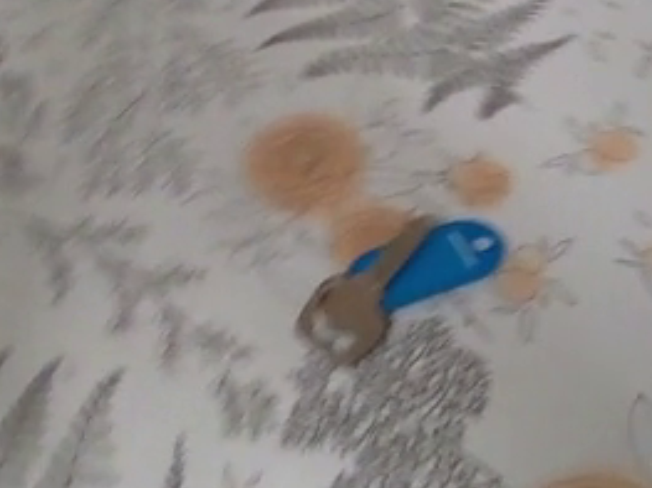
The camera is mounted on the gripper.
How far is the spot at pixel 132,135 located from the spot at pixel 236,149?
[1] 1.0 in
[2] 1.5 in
2
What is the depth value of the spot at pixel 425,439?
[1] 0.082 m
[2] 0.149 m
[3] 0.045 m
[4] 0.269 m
4
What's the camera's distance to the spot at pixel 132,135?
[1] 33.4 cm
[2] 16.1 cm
1
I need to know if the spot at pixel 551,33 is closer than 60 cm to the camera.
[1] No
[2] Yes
2
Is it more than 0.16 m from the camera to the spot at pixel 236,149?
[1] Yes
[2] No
1
